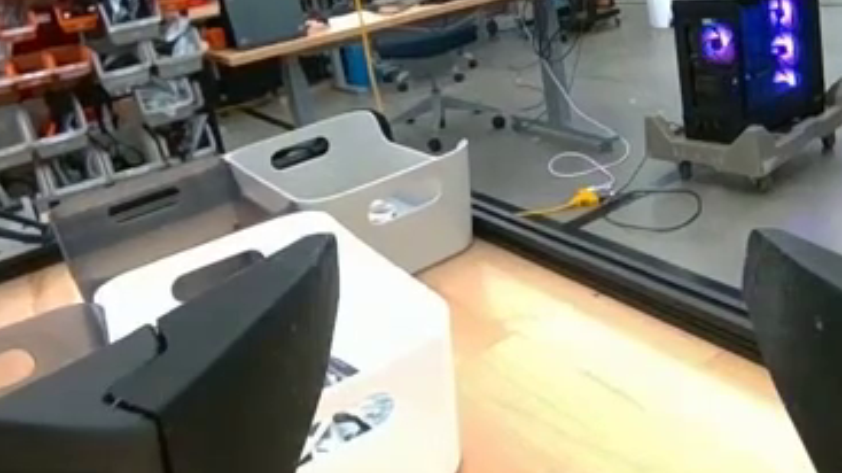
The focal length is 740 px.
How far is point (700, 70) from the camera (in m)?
2.57
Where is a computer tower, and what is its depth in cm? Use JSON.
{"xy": [751, 72], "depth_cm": 249.4}
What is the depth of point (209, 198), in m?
0.63
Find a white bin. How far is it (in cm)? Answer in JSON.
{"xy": [329, 166], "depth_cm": 69.2}
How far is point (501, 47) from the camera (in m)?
4.29
